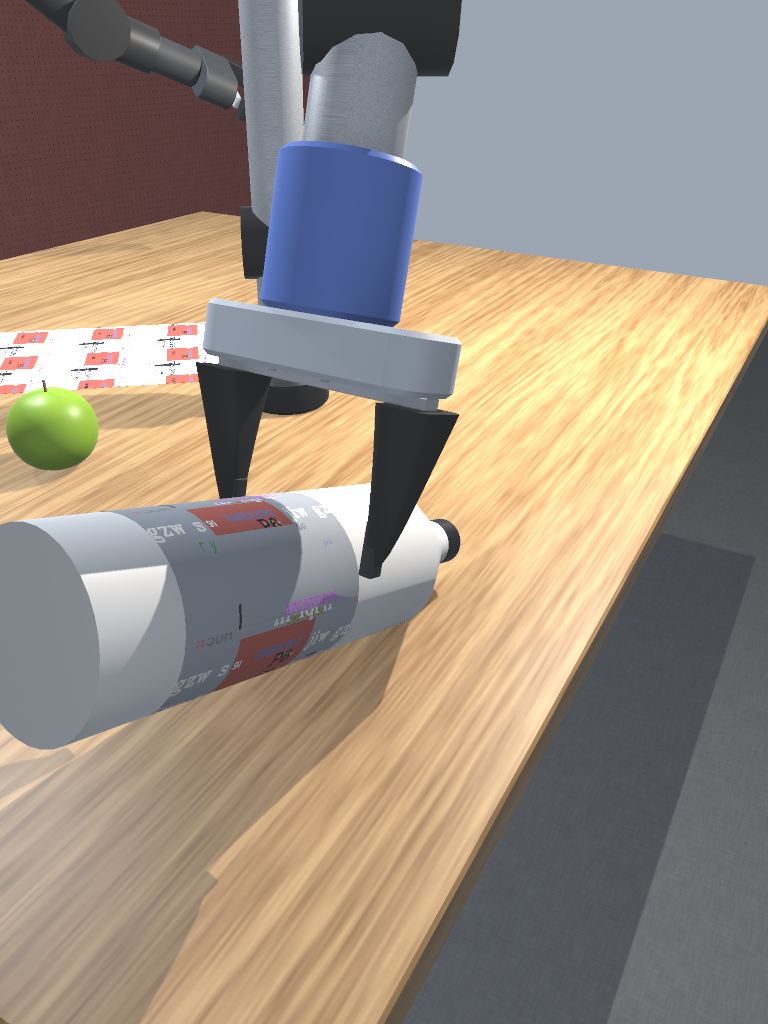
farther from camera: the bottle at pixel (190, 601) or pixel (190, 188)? pixel (190, 188)
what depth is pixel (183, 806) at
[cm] 41.1
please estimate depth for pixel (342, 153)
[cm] 37.1
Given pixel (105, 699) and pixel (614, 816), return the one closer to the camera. pixel (105, 699)
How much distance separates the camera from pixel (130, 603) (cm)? 30.9
